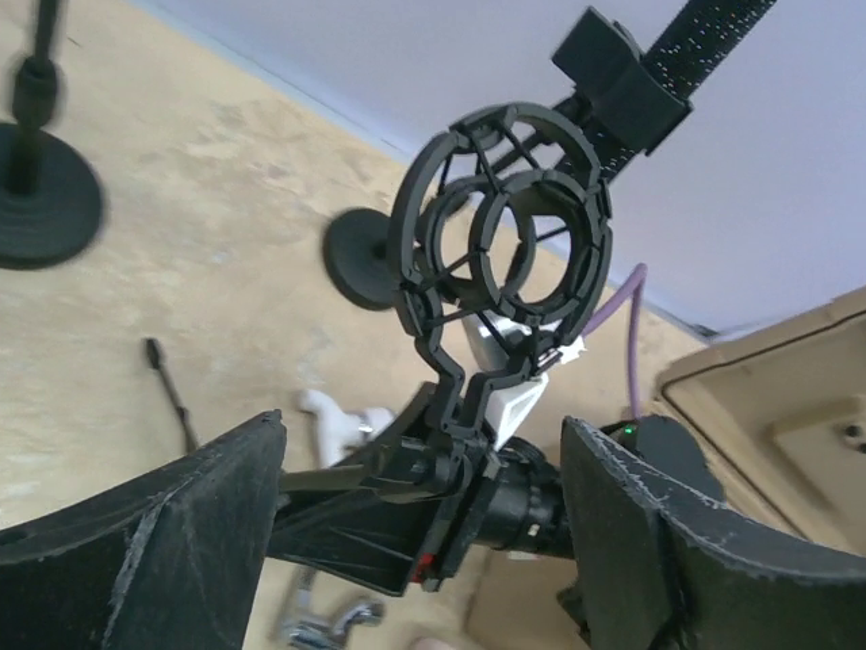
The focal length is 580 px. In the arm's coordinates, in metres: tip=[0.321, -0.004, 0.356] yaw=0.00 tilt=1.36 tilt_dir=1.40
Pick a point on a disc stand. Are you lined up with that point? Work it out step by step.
Disc stand: at (8, 190)
Going straight down, the gripper lands at: (124, 540)
Gap right in the picture: about -0.127 m
Gap up in the picture: about 0.214 m
Picture right, in the arm's axes = (cos(yaw), sin(yaw)) = (cos(0.00), sin(0.00)) = (1.000, 0.000)
Picture up, in the arm's axes = (-sin(yaw), cos(yaw)) = (0.000, 1.000)
Move = gap right * picture right + gap up * picture up = -0.127 * (1.000, 0.000) + 0.214 * (0.000, 1.000) = (-0.127, 0.214) m
New position = tip + move = (0.321, -0.004) + (-0.127, 0.214) = (0.194, 0.210) m
Length of the move = sqrt((-0.127)^2 + 0.214^2) = 0.249 m
Lined up (within 0.02 m)? 0.249 >= 0.02, so no
